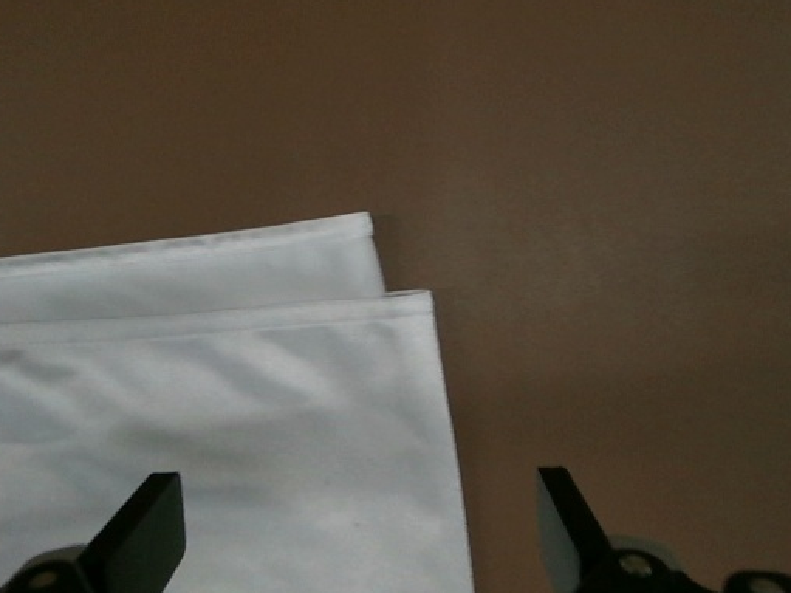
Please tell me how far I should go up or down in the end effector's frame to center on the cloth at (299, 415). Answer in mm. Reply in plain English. The gripper's vertical error to the cloth at (299, 415), expressed in its own frame, is 26 millimetres down.
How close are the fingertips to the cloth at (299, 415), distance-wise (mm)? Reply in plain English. The Euclidean distance from the gripper fingertips to the cloth at (299, 415) is 121 millimetres.
